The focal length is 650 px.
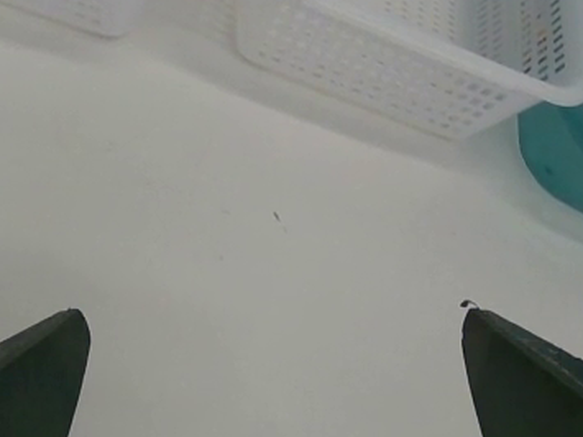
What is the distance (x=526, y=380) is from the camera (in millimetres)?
112

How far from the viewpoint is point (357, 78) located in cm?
45.0

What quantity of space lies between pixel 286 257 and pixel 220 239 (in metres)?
0.043

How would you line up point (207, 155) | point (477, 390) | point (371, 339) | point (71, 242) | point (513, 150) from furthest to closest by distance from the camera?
1. point (513, 150)
2. point (207, 155)
3. point (371, 339)
4. point (71, 242)
5. point (477, 390)

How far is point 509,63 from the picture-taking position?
0.511 metres

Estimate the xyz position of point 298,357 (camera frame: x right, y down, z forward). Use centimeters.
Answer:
(0.1, 8.3, 37.4)

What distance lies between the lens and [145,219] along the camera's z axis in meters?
0.385

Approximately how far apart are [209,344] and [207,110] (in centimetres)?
16.8

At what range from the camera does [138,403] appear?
328 mm

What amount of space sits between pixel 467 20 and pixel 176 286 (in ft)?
1.239

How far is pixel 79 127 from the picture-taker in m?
0.402

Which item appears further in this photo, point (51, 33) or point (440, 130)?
point (440, 130)

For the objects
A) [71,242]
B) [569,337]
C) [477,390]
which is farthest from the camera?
[569,337]

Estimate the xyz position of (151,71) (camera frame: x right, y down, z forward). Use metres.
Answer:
(-0.099, -0.100, 0.444)

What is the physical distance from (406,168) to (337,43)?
0.114 m

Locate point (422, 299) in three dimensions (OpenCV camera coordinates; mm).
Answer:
(85, 56, 427)

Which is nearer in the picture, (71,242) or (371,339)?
(71,242)

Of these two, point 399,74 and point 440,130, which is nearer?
point 399,74

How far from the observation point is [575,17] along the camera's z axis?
0.468m

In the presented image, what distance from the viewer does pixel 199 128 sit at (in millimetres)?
434

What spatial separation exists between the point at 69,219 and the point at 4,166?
5.0 centimetres

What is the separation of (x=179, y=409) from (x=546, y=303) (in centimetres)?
27.8

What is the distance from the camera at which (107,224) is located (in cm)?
37.5
